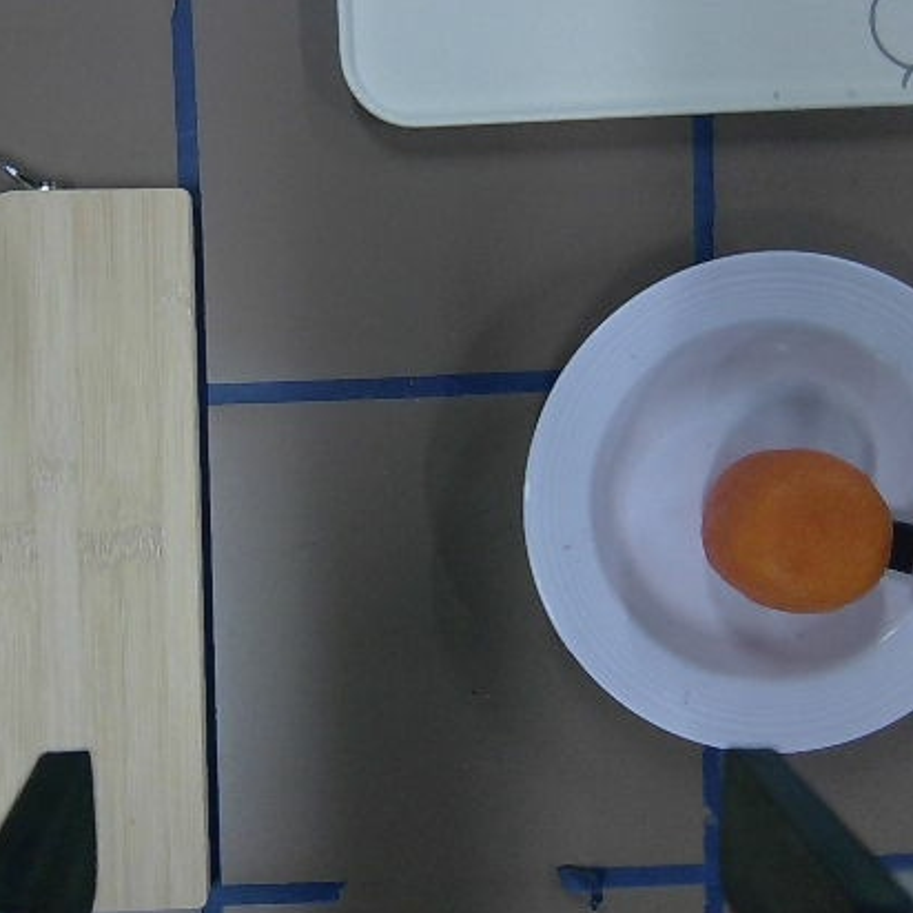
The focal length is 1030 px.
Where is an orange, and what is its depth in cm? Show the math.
Location: (796, 524)
Edge pixels: (797, 450), (797, 610)
Size in the image = 610 - 450 = 160 px
Physical size ≈ 6.6 cm
Depth = focal length × physical size / size in the image = 1030 × 6.6 / 160 = 42.5 cm
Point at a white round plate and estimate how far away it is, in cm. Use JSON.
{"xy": [767, 349], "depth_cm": 47.1}
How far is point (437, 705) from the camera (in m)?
0.49
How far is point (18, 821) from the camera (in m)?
0.13
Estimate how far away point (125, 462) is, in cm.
47.5
